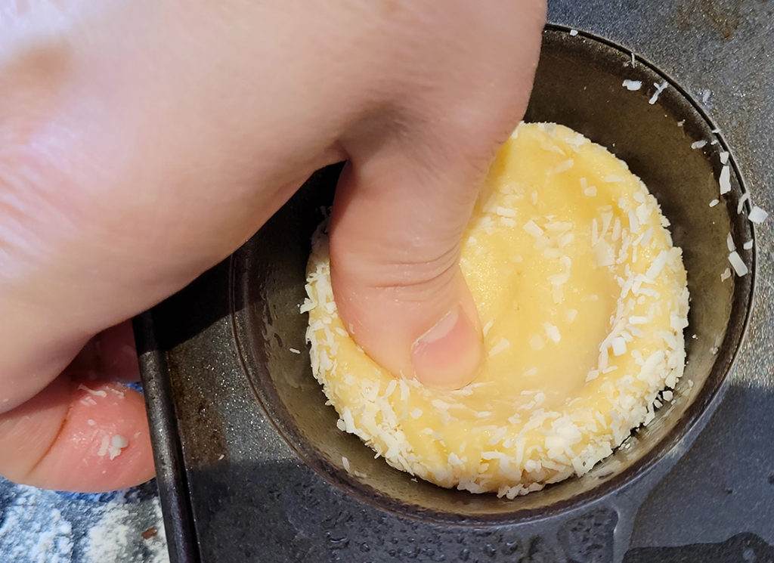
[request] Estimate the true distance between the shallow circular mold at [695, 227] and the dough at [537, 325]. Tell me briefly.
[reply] Looks like 32 mm.
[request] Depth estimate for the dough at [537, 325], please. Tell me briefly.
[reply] That's 183 mm.
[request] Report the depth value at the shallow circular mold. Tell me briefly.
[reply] It's about 181 mm away.
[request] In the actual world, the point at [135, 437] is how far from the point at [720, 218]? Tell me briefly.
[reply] Approximately 109 mm.
